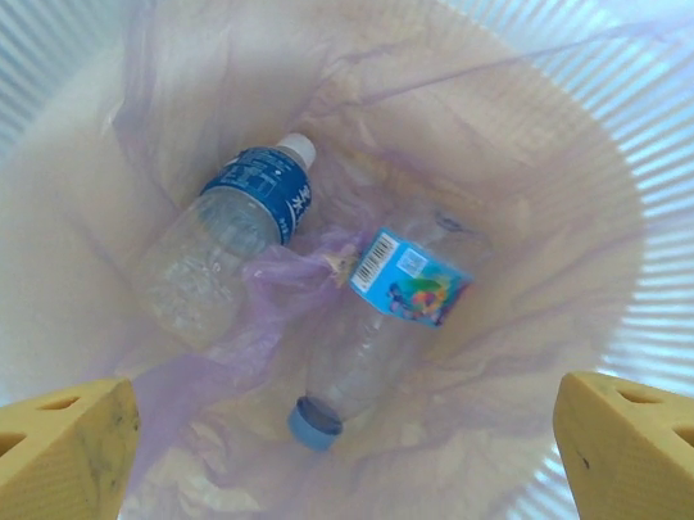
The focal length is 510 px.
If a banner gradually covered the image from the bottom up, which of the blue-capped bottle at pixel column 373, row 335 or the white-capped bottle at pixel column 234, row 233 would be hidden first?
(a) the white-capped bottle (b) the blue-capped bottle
(b) the blue-capped bottle
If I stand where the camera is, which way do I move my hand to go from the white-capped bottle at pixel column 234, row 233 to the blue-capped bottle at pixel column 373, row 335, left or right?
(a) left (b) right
(b) right
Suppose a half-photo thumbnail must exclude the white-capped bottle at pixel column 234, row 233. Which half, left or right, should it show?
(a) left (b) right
(b) right
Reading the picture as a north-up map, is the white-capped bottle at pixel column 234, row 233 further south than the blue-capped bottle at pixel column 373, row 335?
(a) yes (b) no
(b) no
